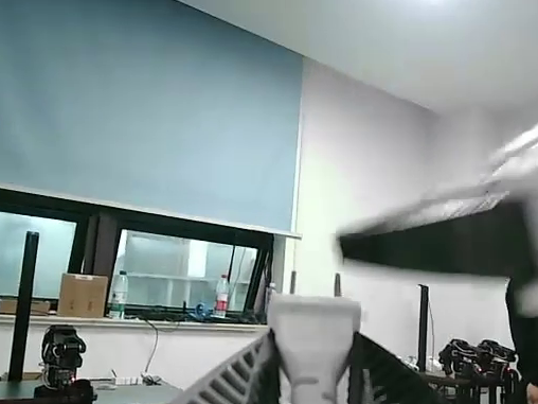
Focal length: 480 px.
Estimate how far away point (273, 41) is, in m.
2.143
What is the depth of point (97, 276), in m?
1.728
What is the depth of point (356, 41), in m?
2.105
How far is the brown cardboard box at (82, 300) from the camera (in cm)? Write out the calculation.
Actual size ≈ 14.6 cm
Edges: (81, 316), (84, 275)
Apparent size = √((84 − 81)² + (316 − 275)²) = 41 px
Distance = focal length × actual size / apparent size = 480 × 14.6 / 41 = 170.9 cm
